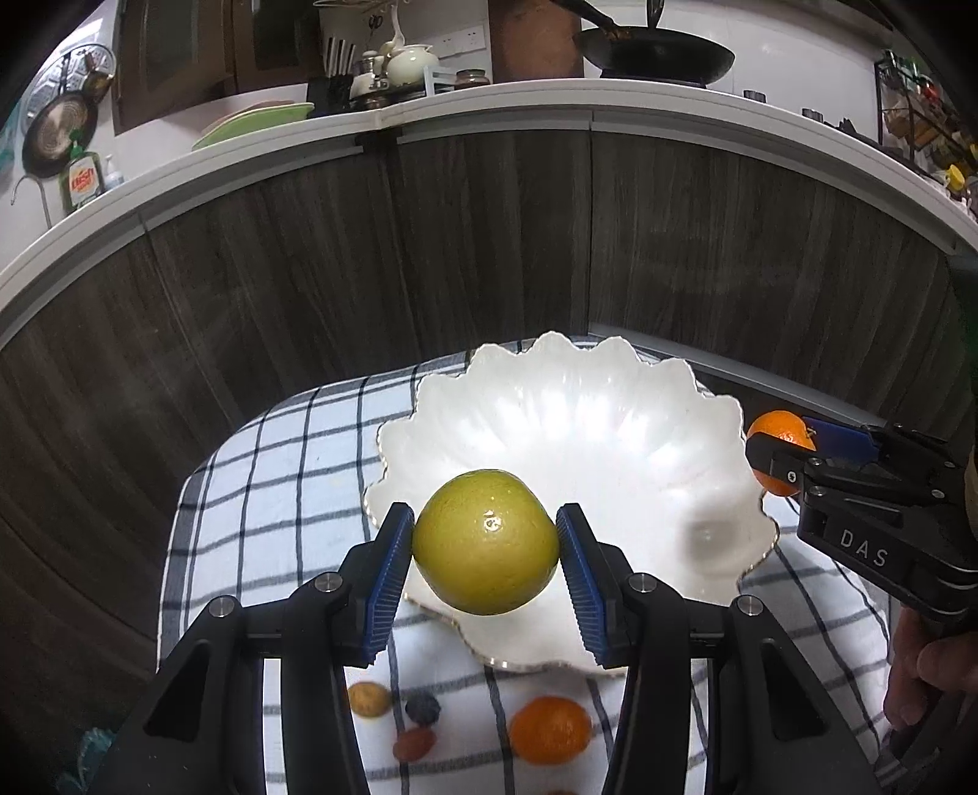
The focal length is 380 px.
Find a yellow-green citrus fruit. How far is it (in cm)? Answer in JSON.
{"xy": [486, 541], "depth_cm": 9.5}
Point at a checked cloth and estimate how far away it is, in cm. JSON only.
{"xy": [275, 465], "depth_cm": 33.5}
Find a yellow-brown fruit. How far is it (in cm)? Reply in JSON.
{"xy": [369, 699], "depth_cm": 16.6}
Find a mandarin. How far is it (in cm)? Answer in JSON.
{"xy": [779, 431], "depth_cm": 14.3}
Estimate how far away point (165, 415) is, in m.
0.373
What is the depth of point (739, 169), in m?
0.310
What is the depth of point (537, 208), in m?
0.500
